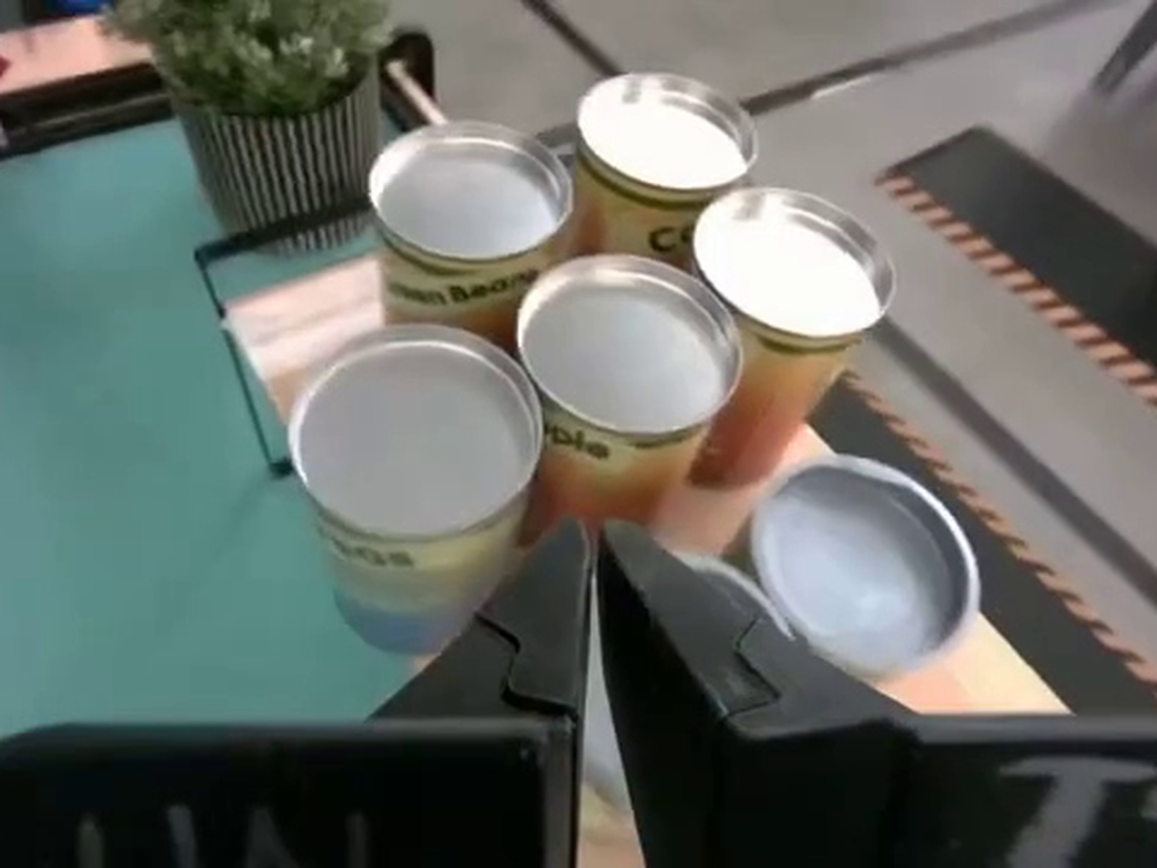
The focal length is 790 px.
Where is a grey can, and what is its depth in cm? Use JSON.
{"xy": [418, 420], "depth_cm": 21.8}
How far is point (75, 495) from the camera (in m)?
0.448
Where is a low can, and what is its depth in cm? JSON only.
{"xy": [471, 184], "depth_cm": 26.8}
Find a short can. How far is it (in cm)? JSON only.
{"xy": [668, 136], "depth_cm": 29.2}
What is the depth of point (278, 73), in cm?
44.1
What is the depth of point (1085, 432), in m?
1.629
